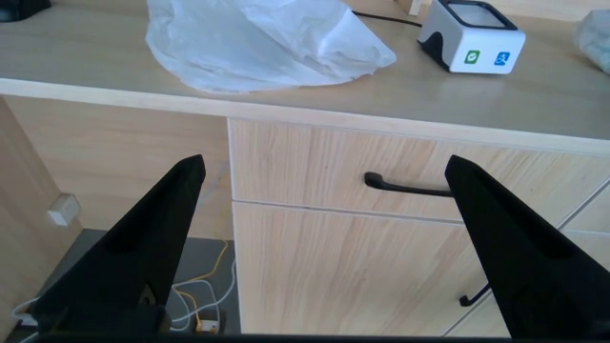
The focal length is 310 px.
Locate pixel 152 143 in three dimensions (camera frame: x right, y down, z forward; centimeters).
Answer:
(-46.5, -10.7, 94.4)

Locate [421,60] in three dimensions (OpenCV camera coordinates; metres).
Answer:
(0.163, -0.166, 0.436)

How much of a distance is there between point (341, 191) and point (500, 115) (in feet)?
0.63

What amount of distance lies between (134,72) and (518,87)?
0.46 m

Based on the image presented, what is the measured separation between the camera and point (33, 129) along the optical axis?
914 mm

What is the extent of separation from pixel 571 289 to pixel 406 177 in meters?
0.30

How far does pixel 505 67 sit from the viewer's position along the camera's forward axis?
41.6cm

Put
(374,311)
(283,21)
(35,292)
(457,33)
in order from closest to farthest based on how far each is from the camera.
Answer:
(283,21), (457,33), (374,311), (35,292)

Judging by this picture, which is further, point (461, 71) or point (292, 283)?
point (292, 283)

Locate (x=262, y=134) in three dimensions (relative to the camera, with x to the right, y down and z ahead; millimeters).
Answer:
(-44, -45, 323)

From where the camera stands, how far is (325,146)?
332 millimetres

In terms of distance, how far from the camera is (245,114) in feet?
0.99

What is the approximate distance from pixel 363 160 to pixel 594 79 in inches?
15.68

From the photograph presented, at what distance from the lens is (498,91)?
385 millimetres

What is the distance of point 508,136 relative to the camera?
31.7cm

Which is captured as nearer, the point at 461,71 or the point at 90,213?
the point at 461,71

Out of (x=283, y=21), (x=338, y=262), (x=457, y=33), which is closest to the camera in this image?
(x=283, y=21)

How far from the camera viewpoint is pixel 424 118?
0.31m

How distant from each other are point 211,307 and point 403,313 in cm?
73.3

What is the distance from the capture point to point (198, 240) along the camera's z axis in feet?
4.10

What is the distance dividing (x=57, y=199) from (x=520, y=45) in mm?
1344

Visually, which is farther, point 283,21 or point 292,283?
point 292,283

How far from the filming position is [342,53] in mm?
276
